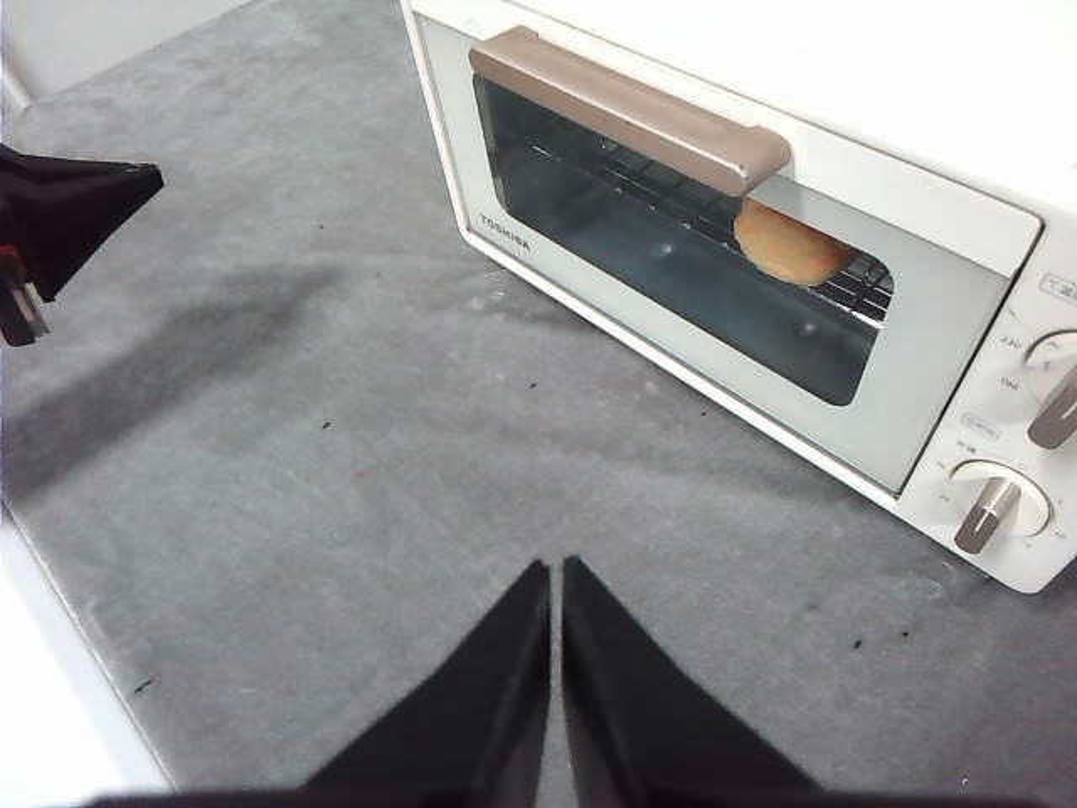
Q1. gripper aperture needed for the handle seen at (719,152)? (in metres) Answer in JSON.
A1. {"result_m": 0.025}

Q2. distance from camera to the oven seen at (926,303)? (in metres) Answer in JSON.
A2. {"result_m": 0.259}

Q3. Looking at this photo, what's the depth of the handle seen at (719,152)? (in metres) Answer in JSON.
A3. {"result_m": 0.250}

